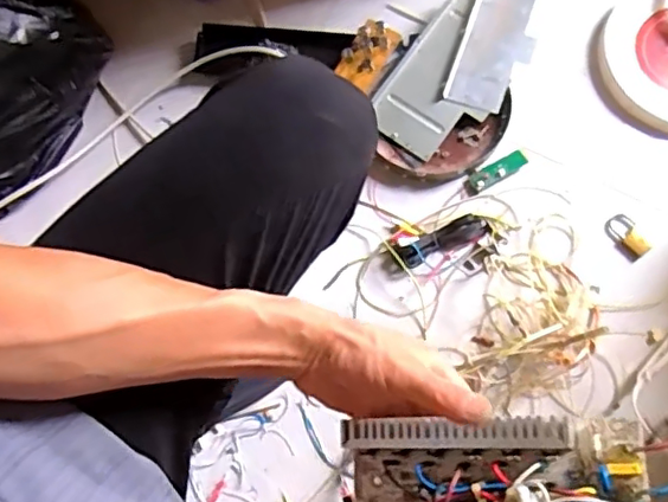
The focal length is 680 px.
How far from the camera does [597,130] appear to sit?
895mm

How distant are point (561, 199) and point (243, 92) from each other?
0.53 meters

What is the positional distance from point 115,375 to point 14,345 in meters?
0.06

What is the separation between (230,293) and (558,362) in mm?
494

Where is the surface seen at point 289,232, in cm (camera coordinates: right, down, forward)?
(-3.1, -1.3, 47.0)

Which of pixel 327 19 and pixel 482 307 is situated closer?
pixel 482 307

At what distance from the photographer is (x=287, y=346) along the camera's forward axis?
1.472 ft

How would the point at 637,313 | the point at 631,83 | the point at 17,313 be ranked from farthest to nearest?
the point at 631,83 → the point at 637,313 → the point at 17,313

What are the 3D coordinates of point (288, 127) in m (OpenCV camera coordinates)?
(-0.031, -0.083, 0.459)

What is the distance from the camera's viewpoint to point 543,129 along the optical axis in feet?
2.91

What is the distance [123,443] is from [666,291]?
66.2 cm

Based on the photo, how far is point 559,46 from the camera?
90.7 cm

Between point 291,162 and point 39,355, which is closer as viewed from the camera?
point 39,355

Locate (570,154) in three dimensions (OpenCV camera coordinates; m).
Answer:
(0.306, -0.125, 0.883)

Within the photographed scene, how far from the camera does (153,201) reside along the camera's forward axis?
466 mm

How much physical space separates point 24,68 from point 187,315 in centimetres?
50.3

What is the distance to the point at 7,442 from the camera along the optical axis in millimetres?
399

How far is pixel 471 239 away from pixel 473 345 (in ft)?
0.43

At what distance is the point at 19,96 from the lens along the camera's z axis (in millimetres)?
800

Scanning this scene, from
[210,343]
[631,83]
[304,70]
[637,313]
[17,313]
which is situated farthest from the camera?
[631,83]

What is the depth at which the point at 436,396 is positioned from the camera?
1.369 ft

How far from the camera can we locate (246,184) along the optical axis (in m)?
0.46

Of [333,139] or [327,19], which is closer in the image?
[333,139]
